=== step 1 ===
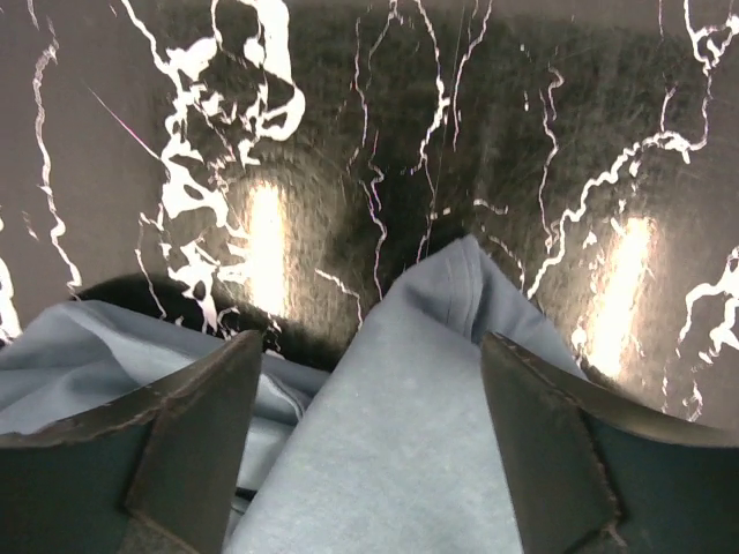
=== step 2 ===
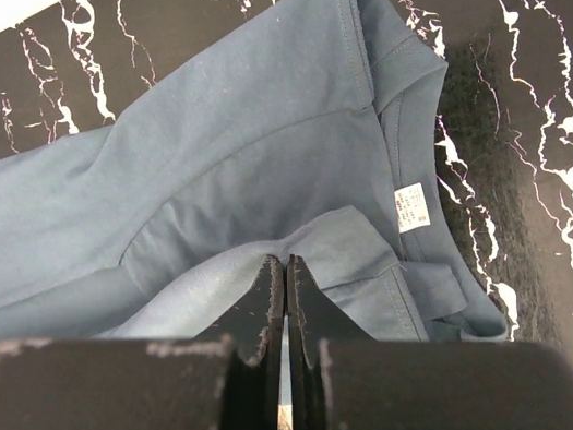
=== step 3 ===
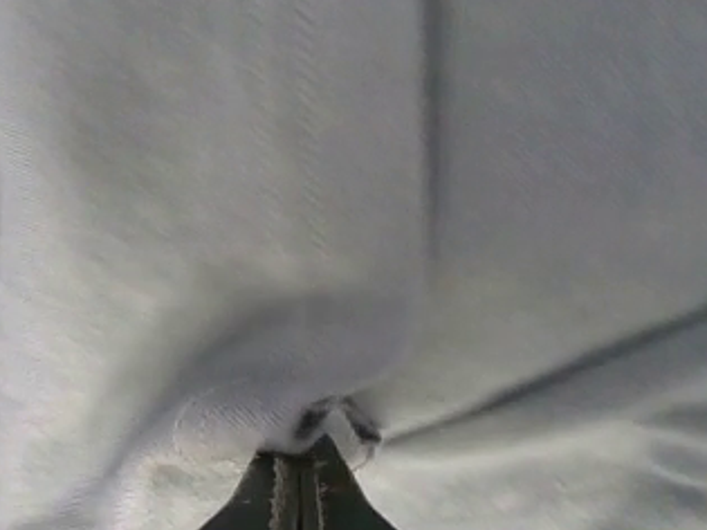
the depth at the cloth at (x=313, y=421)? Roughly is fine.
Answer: Around 15 cm.
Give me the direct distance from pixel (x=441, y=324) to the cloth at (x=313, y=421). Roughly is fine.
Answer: Around 3 cm.
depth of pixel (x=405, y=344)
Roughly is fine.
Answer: Around 15 cm.
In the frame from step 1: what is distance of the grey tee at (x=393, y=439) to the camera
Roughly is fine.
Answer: Around 18 cm.
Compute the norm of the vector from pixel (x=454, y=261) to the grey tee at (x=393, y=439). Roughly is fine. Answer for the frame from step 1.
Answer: Around 7 cm.
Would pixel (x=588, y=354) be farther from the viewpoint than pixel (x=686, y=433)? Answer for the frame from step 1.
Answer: Yep.
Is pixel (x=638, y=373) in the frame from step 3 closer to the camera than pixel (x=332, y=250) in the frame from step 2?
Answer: Yep.
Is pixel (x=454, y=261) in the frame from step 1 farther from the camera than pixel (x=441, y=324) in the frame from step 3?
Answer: Yep.
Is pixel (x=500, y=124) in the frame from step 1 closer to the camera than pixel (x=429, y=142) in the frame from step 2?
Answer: Yep.
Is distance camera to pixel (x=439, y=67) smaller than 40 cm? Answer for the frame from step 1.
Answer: Yep.
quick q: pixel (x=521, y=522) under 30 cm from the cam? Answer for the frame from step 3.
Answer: Yep.
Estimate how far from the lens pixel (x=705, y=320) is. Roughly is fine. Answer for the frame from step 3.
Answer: Around 13 cm.
